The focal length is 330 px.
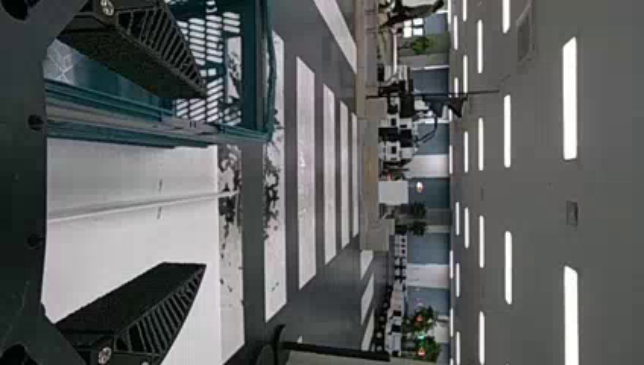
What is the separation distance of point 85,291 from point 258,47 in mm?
341

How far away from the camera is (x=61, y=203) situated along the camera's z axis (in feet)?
1.090

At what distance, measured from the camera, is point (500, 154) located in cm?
632.7

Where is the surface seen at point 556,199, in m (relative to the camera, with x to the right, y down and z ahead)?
(2.750, 0.223, 3.829)

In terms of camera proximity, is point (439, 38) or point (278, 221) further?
point (439, 38)

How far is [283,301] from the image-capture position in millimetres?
2784

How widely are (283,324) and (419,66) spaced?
13.623 metres

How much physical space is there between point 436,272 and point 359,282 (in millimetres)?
8420

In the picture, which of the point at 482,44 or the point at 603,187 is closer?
the point at 603,187

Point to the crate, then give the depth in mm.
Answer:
(151, 120), 241 mm

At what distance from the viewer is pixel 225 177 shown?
6.408 ft

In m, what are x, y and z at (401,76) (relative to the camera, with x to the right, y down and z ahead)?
(2.153, -2.819, 8.896)

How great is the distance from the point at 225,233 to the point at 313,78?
7.505 ft

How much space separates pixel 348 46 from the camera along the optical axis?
5.550 meters

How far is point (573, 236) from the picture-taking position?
3.422 m

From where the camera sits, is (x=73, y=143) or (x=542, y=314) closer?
(x=73, y=143)

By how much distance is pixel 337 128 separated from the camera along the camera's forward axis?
15.641ft

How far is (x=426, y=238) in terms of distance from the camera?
45.561 ft
